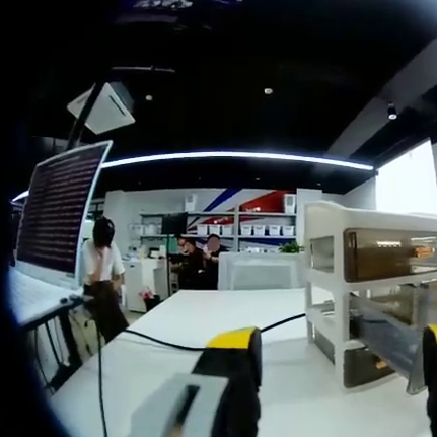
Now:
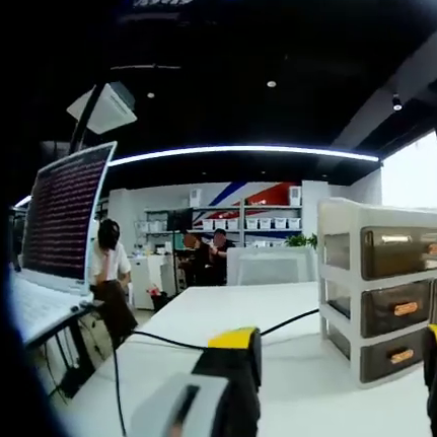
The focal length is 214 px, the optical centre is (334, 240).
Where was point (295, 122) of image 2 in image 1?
[291, 129]
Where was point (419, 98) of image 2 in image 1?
[413, 108]
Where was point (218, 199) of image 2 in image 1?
[213, 204]
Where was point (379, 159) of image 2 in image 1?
[374, 168]
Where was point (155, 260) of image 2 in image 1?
[149, 263]
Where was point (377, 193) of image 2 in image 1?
[372, 201]
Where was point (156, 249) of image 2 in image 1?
[150, 253]
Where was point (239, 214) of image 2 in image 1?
[234, 220]
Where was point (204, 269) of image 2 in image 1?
[197, 273]
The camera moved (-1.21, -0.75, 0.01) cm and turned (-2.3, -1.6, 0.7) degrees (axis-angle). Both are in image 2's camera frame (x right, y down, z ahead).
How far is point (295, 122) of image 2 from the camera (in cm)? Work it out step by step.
Same point in image 1: (291, 129)
Lens distortion: too large to triangulate
Depth ≈ 311.2 cm
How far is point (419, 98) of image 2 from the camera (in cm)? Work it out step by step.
Same point in image 1: (413, 108)
Lens distortion: too large to triangulate
Depth ≈ 223.0 cm
